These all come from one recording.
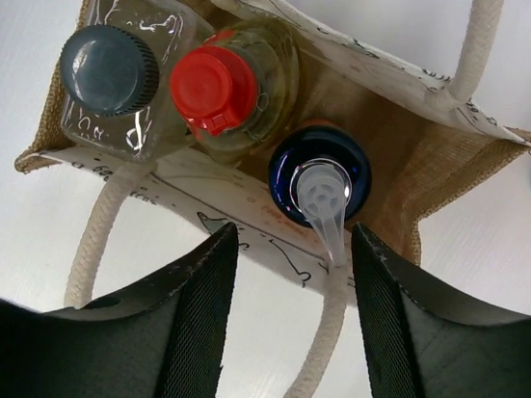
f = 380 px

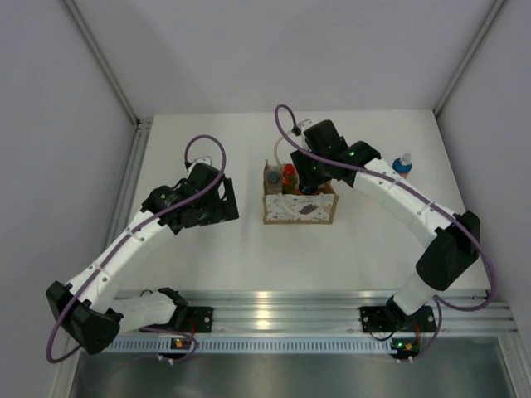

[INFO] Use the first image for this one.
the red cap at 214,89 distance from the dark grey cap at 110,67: 2.1 inches
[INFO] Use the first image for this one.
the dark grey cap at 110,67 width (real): 1.4 inches
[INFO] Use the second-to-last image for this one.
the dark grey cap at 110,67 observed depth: 5.7 inches
